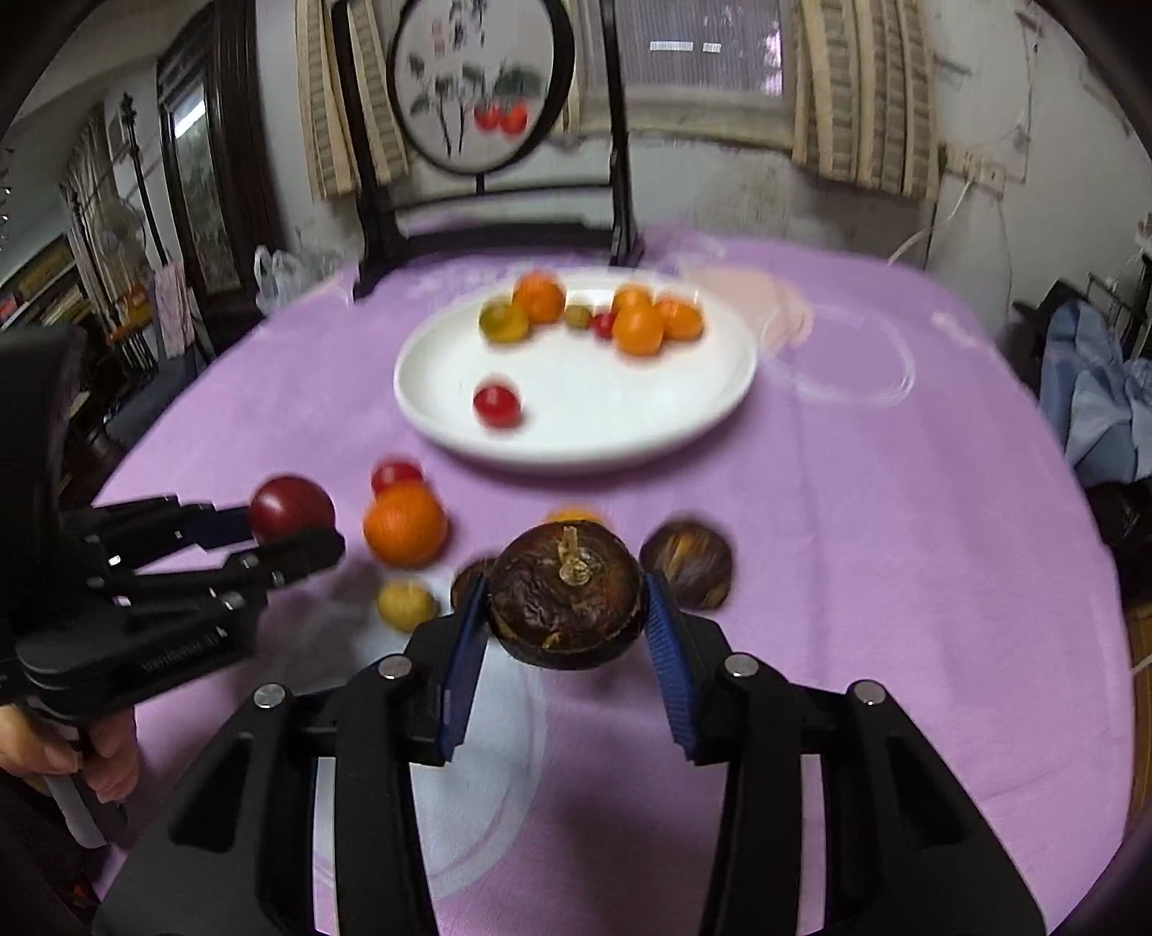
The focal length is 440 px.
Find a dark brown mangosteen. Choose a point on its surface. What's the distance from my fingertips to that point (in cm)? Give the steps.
Where the fingertips would meet: at (574, 592), depth ≈ 12.9 cm
Dark brown mangosteen: at (566, 591), depth ≈ 10.6 cm
Ahead = object depth − fingertip depth = 10.6 − 12.9 = -2.3 cm
Right of the fingertips ≈ -0.2 cm
Down from the fingertips ≈ -0.7 cm
Total distance = √(ahead² + right² + down²) = √((-2.3)² + (-0.2)² + (-0.7)²) = 2.4 cm
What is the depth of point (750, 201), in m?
0.849
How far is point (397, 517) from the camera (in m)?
0.202
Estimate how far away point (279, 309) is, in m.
0.983
